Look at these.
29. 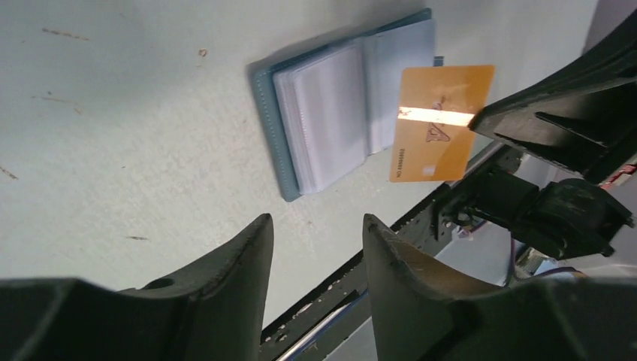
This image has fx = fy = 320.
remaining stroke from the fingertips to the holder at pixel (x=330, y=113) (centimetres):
9.7
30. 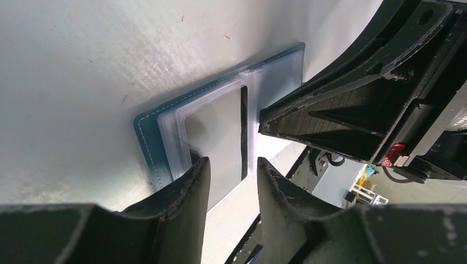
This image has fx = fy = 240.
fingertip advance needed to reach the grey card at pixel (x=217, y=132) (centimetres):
2.5
